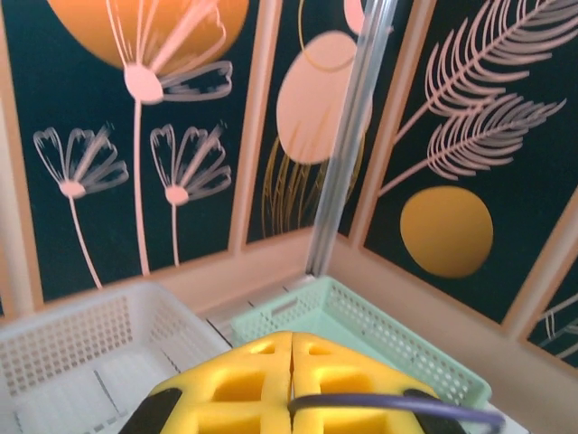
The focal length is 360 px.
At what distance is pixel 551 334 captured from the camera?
58.3 cm

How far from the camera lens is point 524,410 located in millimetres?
621

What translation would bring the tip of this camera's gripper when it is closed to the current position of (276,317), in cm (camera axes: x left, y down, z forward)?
(2.0, 14.5, 55.5)

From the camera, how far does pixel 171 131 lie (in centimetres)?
50.7

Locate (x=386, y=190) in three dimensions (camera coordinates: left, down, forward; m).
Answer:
(-0.210, -0.060, 0.752)

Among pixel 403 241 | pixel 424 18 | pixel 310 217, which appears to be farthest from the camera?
pixel 310 217

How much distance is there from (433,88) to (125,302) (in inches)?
25.27

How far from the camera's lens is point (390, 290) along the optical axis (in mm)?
789

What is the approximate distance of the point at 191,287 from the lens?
662mm

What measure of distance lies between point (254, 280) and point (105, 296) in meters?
0.33

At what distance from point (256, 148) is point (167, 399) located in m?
0.59

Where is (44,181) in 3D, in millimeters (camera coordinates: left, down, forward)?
(289, -45, 422)

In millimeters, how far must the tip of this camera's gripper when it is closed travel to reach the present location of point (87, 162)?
446

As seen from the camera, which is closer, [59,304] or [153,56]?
[153,56]

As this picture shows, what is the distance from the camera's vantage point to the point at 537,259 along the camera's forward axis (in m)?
0.58

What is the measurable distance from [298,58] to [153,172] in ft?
1.02

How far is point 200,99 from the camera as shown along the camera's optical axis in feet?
1.70

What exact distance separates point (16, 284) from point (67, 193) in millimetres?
132

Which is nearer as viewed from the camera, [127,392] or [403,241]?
[127,392]

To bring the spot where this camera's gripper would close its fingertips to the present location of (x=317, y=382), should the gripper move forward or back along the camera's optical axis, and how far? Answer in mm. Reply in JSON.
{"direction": "back", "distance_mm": 25}

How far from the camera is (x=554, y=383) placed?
590mm

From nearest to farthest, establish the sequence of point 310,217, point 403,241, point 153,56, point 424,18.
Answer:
1. point 153,56
2. point 424,18
3. point 403,241
4. point 310,217

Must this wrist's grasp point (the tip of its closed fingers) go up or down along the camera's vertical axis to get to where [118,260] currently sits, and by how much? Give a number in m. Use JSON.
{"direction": "down", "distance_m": 0.029}

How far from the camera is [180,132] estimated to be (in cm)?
51.8

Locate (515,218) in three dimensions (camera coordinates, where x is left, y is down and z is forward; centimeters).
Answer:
(-38.0, -0.1, 59.1)

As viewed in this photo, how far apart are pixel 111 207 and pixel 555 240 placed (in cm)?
67.1

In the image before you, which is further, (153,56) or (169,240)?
(169,240)
